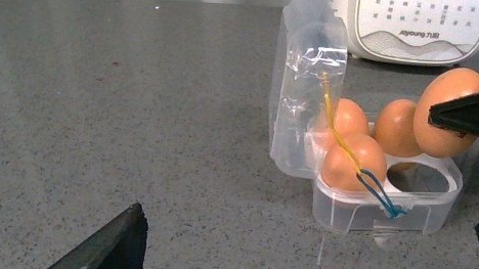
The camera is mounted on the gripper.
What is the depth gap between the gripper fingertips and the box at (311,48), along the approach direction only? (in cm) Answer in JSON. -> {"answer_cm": 14.5}
